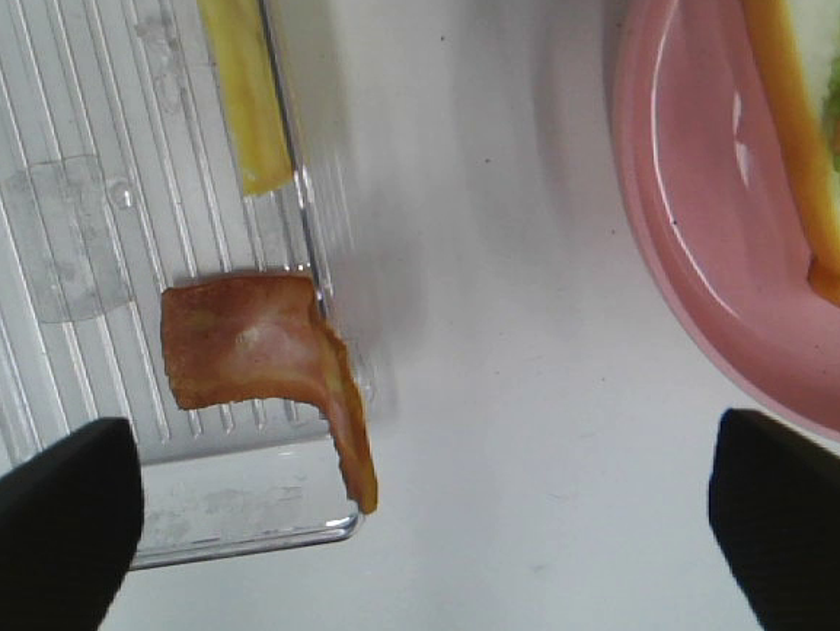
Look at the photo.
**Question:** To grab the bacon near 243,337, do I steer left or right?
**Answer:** left

